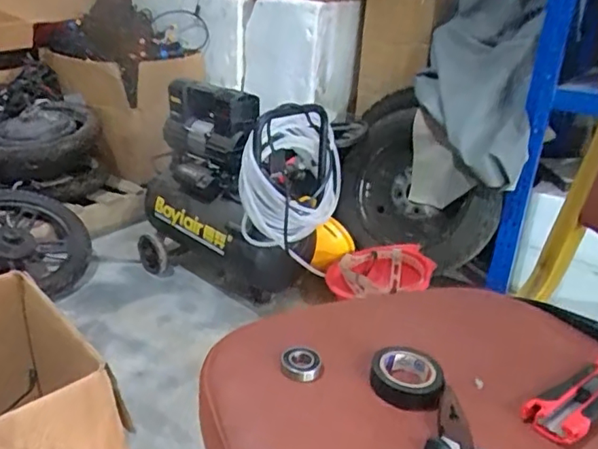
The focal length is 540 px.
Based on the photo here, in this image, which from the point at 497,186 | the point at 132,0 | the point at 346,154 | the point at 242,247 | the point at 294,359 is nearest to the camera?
the point at 294,359

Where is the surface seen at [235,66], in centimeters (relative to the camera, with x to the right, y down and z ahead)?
(-19.7, -48.9, 167.5)

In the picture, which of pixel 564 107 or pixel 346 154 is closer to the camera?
pixel 564 107

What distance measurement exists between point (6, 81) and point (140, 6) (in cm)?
53.4

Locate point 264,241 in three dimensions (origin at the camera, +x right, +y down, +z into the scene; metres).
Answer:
(-0.073, 0.035, 1.132)

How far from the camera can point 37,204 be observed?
144.1 centimetres

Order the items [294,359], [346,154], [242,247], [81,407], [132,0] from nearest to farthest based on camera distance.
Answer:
[294,359] < [81,407] < [242,247] < [346,154] < [132,0]

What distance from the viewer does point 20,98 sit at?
1583 millimetres

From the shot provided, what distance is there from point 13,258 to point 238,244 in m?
0.588

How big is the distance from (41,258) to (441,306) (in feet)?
3.731

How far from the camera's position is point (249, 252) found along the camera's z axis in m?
1.151

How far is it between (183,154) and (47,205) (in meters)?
0.429

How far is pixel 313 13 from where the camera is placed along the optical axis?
1.486 metres

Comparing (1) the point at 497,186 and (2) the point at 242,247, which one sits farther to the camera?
(1) the point at 497,186

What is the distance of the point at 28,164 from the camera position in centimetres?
140.3

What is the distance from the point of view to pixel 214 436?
410mm

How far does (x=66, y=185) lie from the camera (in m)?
1.513

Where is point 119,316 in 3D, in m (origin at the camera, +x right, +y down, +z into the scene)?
(-0.427, 0.217, 1.268)

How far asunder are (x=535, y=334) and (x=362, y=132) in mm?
1017

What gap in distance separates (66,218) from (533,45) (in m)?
1.212

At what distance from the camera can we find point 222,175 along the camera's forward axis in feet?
4.113

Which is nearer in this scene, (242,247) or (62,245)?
(242,247)

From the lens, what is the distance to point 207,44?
5.706 feet
